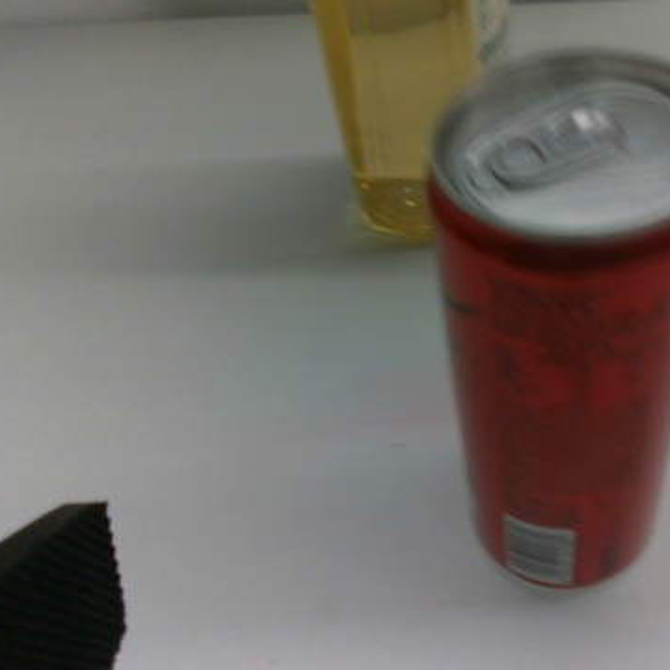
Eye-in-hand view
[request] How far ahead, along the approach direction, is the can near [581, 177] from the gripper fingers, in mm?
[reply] The can near [581, 177]: 43 mm.
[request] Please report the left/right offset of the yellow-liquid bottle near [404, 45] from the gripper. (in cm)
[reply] For the yellow-liquid bottle near [404, 45]: 1.7 cm left.
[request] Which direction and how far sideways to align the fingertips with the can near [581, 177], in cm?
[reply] It comes to 1.9 cm right.
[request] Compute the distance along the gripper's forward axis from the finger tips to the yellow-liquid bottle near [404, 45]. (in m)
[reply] 0.190 m ahead.
